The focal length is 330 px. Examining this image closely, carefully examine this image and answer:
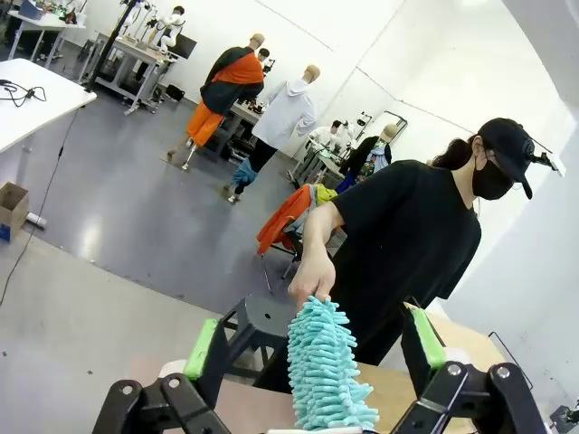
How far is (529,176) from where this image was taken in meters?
1.714

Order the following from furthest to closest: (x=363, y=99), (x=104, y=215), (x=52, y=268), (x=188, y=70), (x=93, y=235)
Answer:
(x=363, y=99), (x=188, y=70), (x=104, y=215), (x=93, y=235), (x=52, y=268)

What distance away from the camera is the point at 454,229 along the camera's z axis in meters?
0.757

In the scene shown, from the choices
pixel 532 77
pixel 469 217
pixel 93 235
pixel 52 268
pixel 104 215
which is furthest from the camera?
pixel 532 77

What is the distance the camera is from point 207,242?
2.599 meters

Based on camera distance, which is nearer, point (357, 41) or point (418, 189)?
point (418, 189)

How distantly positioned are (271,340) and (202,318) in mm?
629

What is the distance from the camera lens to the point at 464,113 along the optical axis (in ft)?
13.531

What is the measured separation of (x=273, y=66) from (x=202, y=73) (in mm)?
1262

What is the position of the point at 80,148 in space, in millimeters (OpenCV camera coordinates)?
(-1888, -664, 2483)

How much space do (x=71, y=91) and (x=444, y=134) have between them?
15.474 ft

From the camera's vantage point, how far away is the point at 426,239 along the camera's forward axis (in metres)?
0.749

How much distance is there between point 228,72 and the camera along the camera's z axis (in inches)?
118.36

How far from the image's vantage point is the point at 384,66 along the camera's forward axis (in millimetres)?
5670

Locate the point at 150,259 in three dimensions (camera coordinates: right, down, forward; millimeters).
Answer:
(-935, 253, 2051)

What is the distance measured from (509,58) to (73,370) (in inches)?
214.14

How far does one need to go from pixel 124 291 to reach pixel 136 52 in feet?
9.697

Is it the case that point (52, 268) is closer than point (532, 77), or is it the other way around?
point (52, 268)

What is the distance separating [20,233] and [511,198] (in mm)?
3095

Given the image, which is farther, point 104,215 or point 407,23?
point 407,23

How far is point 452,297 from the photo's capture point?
205.8cm

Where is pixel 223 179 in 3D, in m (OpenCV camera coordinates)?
(-0.791, -0.504, 3.778)

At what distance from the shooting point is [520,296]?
2.256 metres
